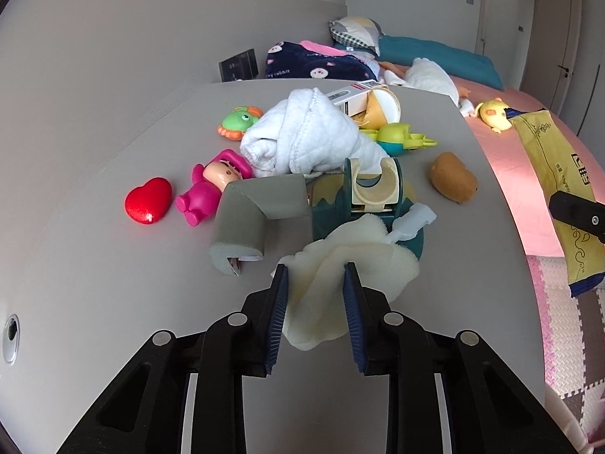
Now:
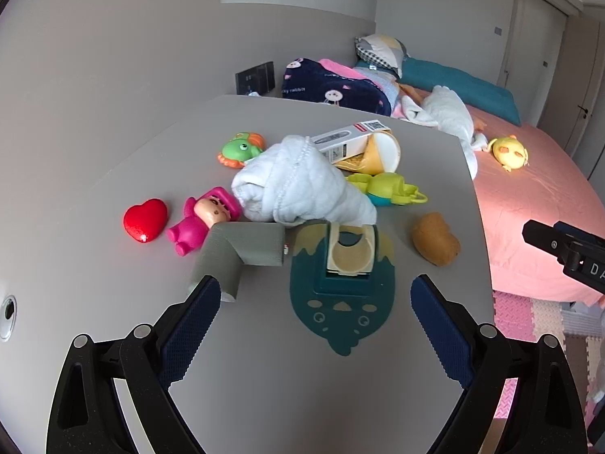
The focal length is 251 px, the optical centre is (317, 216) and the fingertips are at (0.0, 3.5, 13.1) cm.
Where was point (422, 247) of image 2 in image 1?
[443, 185]
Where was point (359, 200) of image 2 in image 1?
[373, 148]
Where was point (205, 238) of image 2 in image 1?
[220, 201]
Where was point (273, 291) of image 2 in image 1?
[299, 245]
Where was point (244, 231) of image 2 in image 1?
[263, 185]
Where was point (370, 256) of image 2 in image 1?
[395, 186]
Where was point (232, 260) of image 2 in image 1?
[254, 216]
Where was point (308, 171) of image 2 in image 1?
[321, 117]
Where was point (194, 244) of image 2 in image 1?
[207, 210]
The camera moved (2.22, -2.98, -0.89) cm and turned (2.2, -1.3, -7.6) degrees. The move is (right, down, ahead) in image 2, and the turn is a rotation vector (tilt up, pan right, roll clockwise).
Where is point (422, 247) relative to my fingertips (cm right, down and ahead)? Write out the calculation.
Match in image 1: (443, 185)
Lens distortion: too large to triangulate
Estimated depth: about 19.3 cm
Right of the camera: about 8.7 cm
Down from the camera: about 2.6 cm
Offset = (right, down, depth) - fingertips = (8.7, 2.6, 19.3) - (0.0, 3.5, 13.1) = (8.7, -0.9, 6.2) cm
Between the fingers? no
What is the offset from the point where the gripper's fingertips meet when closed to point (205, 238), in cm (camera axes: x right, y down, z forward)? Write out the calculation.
Match in image 1: (220, 201)
Lens distortion: too large to triangulate
Estimated depth: about 16.8 cm
Right of the camera: about -8.0 cm
Down from the camera: about 1.6 cm
Offset = (right, down, depth) - fingertips = (-8.0, 1.6, 16.8) - (0.0, 3.5, 13.1) = (-8.0, -1.9, 3.7) cm
Between the fingers? no
